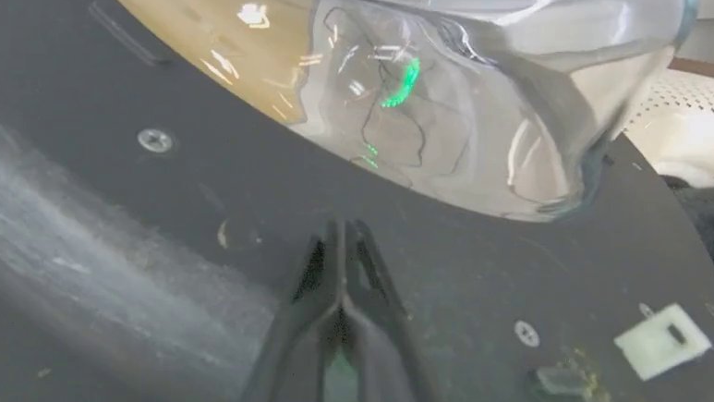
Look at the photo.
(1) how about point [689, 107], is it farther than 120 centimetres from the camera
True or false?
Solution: False.
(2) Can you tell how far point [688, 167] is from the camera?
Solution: 51.2 centimetres.
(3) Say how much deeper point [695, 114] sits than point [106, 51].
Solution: 34.0 centimetres.
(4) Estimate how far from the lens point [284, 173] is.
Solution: 14.4 centimetres.
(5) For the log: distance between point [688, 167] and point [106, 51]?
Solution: 57.8 centimetres.
